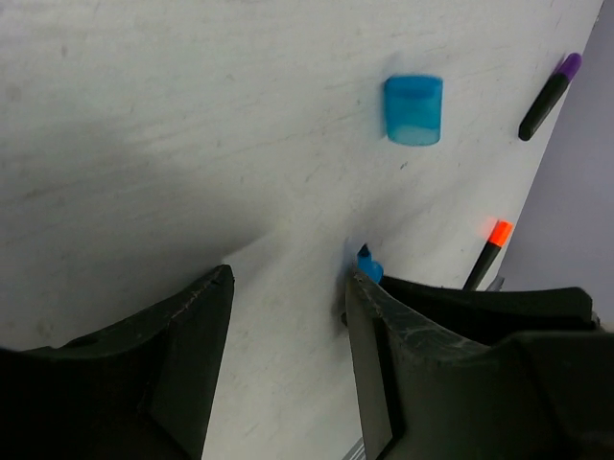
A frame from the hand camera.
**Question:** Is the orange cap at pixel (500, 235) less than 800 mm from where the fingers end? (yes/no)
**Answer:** yes

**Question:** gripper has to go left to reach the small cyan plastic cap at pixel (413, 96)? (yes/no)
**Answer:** no

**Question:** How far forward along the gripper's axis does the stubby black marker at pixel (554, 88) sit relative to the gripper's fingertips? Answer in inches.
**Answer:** 11.2 in

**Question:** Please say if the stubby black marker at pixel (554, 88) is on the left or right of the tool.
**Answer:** right

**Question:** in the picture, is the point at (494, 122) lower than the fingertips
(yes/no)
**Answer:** no

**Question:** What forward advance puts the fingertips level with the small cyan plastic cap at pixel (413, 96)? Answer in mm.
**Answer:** 83 mm

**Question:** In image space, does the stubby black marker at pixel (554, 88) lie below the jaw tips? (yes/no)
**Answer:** no

